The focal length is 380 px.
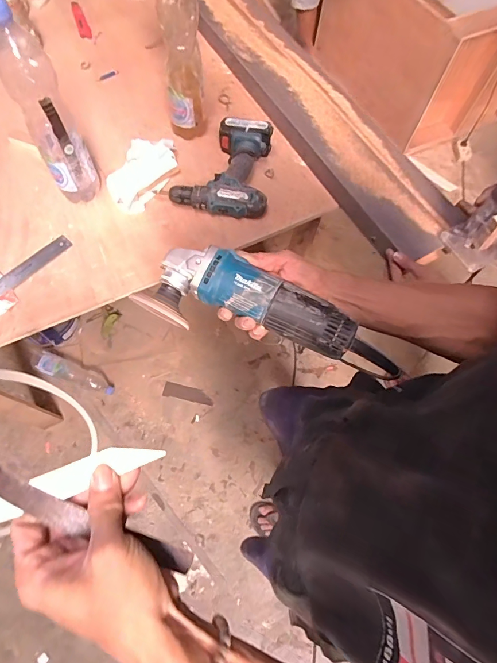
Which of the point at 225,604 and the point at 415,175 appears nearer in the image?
the point at 415,175

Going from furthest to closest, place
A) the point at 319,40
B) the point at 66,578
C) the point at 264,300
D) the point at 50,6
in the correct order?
the point at 319,40 → the point at 50,6 → the point at 264,300 → the point at 66,578

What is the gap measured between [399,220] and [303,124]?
0.294 m

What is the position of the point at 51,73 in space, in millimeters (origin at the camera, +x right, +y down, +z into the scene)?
(-335, -435, 618)

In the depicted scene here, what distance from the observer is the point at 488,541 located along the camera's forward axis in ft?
0.696

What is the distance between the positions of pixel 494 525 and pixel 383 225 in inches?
26.49

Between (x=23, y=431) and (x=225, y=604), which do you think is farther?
(x=23, y=431)

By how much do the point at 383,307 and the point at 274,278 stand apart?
14.0cm

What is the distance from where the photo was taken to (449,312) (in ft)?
1.512

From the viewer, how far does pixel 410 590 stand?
0.797 feet

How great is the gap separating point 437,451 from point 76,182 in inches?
30.21

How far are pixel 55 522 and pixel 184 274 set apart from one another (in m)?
0.290

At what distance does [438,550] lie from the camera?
237 millimetres

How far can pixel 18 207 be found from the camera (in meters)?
0.790

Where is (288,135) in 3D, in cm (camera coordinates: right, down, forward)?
(8.6, -43.4, 85.3)

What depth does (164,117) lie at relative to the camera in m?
0.882

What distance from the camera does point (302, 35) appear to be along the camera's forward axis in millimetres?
2300

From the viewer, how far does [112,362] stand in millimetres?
1497

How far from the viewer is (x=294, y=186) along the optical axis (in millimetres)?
837

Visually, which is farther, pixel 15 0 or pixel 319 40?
pixel 319 40

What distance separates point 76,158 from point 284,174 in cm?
43.5

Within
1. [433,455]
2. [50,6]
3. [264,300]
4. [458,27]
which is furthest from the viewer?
[458,27]

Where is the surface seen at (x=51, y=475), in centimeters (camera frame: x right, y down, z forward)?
(-14.9, 10.9, 27.1)
